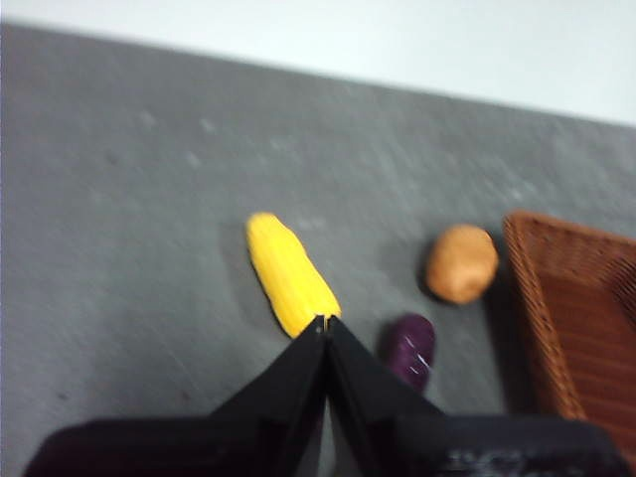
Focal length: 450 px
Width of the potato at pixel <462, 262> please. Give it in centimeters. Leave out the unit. 5.9
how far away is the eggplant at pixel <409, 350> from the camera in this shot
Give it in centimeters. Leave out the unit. 33.0
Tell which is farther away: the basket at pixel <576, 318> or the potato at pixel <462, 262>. basket
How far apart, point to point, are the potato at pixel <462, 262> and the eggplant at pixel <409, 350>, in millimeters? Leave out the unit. 107
